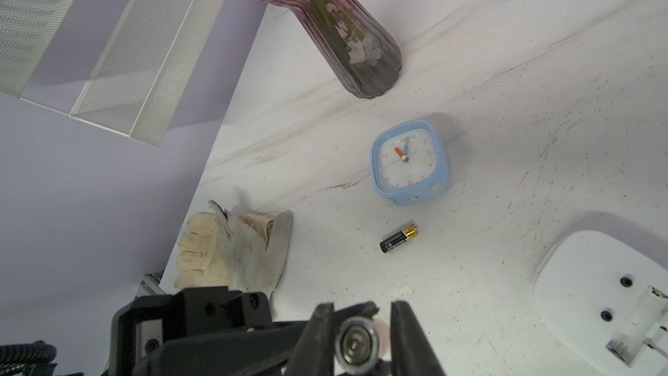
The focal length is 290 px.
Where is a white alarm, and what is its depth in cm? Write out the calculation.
Location: (612, 305)
Edges: (578, 354), (644, 255)
Span in pixels = √((644 - 578)² + (354 - 255)²) = 119 px
True span ≈ 9.0 cm
Distance from the camera = focal length · true span / span in pixels = 290 · 9.0 / 119 = 21.9 cm
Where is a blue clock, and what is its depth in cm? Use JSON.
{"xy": [408, 162], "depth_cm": 36.5}
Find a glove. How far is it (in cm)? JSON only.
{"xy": [235, 248], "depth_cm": 48.3}
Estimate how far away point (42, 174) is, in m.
0.476
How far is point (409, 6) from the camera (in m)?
0.495
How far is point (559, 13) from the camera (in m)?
0.364
